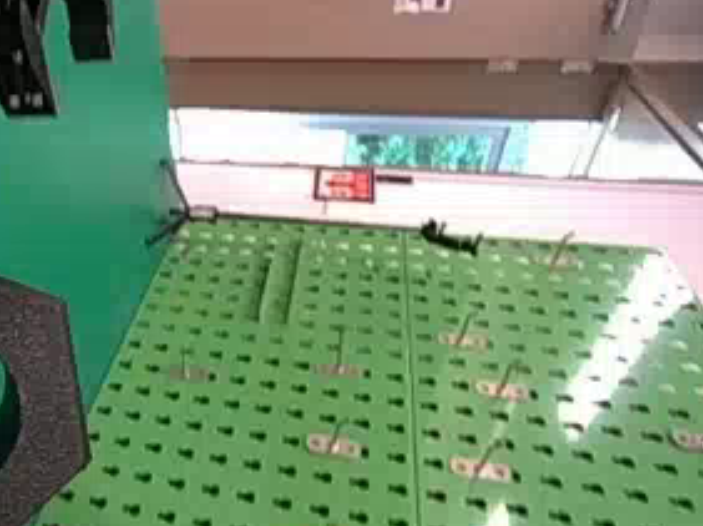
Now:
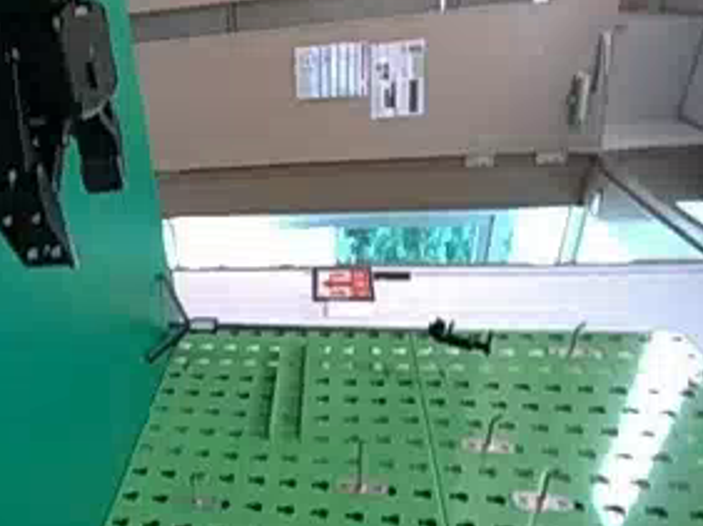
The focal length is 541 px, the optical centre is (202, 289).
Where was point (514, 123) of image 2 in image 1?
[545, 26]
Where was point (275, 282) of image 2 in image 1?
[277, 179]
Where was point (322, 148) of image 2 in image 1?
[340, 42]
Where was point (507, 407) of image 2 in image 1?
[485, 307]
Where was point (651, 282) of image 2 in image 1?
[650, 201]
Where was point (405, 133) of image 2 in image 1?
[428, 30]
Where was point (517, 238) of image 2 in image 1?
[529, 153]
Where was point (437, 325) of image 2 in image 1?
[429, 225]
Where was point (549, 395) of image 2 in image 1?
[526, 298]
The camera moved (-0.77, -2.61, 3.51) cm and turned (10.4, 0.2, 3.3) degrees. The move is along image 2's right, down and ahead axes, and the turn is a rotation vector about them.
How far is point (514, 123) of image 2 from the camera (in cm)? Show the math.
Same point in image 1: (545, 26)
Lens distortion: small
Corrected for the turn = (545, 26) rotated by (-10.4, -0.2, -3.3) degrees = (507, 122)
Parallax in x = 507 - 514 = -7 px, too small to triangulate
Estimated depth: about 229.0 cm
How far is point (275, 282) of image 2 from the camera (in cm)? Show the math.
Same point in image 1: (277, 179)
Lens distortion: small
Corrected for the turn = (277, 179) rotated by (-10.4, -0.2, -3.3) degrees = (270, 275)
Parallax in y = 275 - 282 = -7 px, too small to triangulate
Estimated depth: about 161.5 cm
